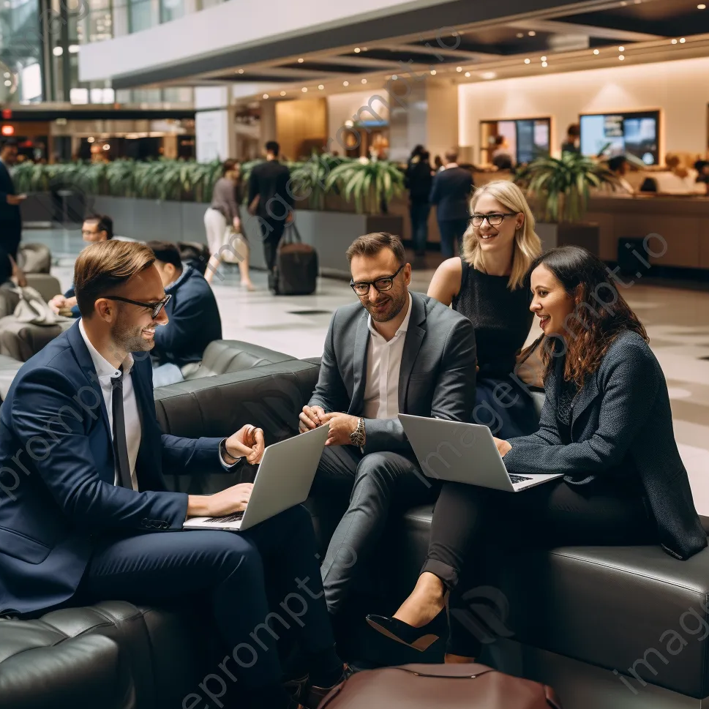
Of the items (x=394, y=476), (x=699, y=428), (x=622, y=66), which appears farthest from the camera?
(x=622, y=66)

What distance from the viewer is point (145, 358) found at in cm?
281

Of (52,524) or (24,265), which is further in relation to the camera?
(24,265)

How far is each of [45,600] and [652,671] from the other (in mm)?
1498

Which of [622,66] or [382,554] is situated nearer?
[382,554]

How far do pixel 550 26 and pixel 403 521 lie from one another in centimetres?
1094

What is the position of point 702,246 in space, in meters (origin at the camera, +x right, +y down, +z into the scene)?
(4.23, -1.32, 12.13)

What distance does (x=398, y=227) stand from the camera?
43.6 feet

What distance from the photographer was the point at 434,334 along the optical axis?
336 cm

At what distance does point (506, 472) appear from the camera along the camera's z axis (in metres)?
2.73

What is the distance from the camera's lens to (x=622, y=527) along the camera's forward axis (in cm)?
276

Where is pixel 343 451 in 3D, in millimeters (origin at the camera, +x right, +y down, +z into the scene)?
(-37, 322, 3333)

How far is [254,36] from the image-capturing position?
686 inches

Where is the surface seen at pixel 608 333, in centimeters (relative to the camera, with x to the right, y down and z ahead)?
(71, -6, 279)

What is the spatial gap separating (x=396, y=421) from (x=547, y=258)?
75cm

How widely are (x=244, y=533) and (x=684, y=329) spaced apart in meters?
7.18

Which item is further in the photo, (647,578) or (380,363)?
(380,363)

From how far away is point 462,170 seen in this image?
12.3 metres

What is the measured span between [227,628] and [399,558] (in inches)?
29.9

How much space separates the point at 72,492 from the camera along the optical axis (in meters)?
2.33

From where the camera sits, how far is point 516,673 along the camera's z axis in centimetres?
286

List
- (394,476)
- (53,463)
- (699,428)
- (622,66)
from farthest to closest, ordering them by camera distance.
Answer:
(622,66) > (699,428) > (394,476) > (53,463)

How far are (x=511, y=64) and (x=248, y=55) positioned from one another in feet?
15.4
